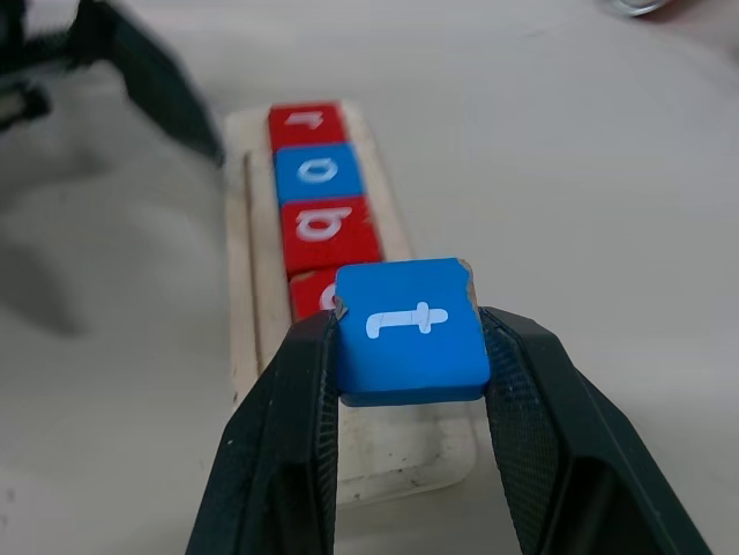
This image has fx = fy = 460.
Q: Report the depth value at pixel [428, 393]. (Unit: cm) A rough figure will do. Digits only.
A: 9
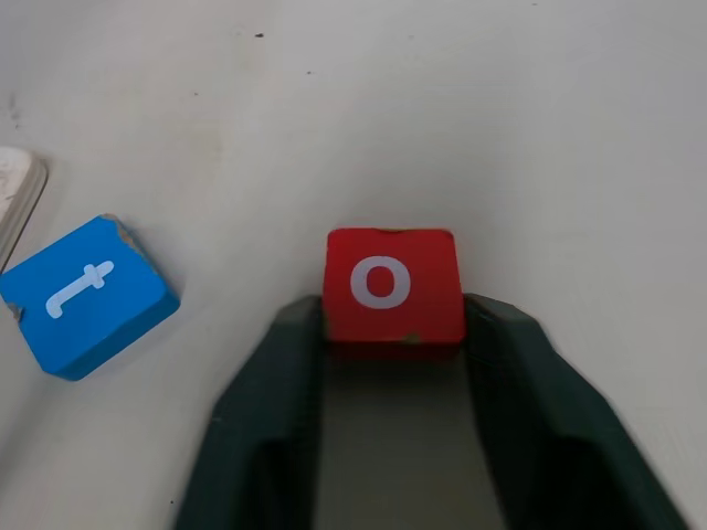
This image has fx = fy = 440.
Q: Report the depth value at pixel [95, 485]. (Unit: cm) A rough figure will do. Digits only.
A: 9
